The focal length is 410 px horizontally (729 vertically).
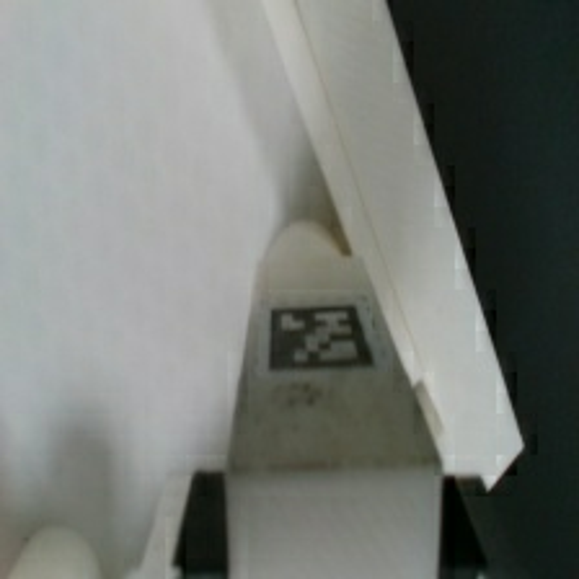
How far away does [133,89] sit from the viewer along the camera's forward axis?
133 millimetres

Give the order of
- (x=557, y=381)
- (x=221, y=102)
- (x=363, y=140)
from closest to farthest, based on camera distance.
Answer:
1. (x=363, y=140)
2. (x=221, y=102)
3. (x=557, y=381)

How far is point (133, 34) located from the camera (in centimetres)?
13.1

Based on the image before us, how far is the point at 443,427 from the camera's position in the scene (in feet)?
0.43

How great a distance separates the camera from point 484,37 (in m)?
0.14

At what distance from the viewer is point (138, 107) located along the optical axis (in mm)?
134

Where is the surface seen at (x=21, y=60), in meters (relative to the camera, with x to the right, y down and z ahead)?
(-0.087, -0.040, 0.130)

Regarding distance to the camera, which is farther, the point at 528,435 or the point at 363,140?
the point at 528,435

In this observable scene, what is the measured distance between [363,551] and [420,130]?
3.00 inches

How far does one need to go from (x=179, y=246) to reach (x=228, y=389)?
34 millimetres

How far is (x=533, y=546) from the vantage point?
170mm

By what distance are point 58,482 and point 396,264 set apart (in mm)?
129

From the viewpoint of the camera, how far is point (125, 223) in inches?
5.48

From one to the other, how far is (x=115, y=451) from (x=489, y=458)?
0.13m

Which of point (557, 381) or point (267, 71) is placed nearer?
point (267, 71)

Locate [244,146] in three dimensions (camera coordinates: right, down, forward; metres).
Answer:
(-0.017, -0.026, 0.138)

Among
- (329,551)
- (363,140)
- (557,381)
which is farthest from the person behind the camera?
(557,381)

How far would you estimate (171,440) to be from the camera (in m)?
0.15

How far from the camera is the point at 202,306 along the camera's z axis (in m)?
0.14

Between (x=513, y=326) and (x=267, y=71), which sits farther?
(x=513, y=326)

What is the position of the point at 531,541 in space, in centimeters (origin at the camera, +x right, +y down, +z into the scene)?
(9.8, 6.0, 17.0)
